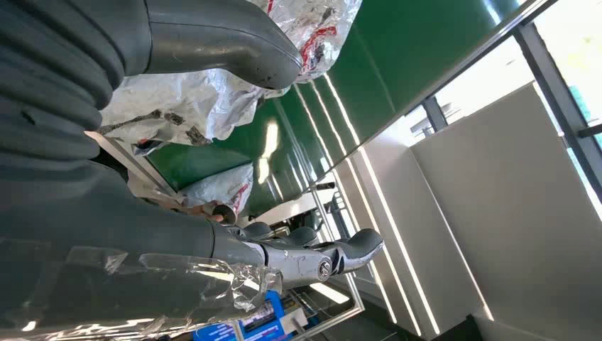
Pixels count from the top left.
The camera is separated from pixel x=476, y=325 by 2.3 m.
